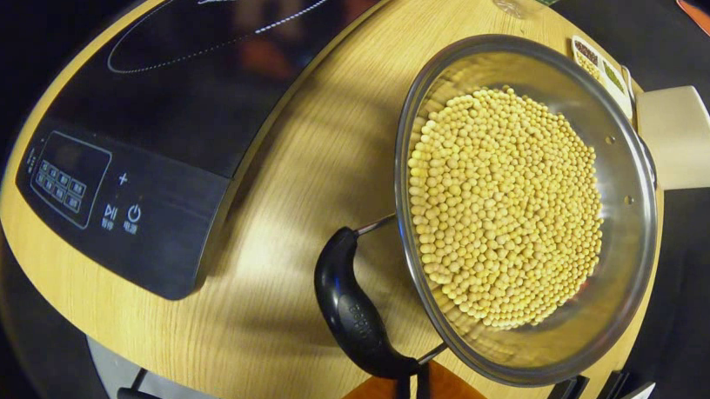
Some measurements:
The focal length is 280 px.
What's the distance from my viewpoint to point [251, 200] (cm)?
15.0 cm, roughly.
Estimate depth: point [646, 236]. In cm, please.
It's about 13.0 cm away.
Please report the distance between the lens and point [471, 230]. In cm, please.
I'd say 15.2 cm.
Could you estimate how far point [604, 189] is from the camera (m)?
0.165 m, roughly.
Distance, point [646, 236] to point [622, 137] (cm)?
Roughly 9.7 cm.
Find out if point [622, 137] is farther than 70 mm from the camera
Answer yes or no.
yes
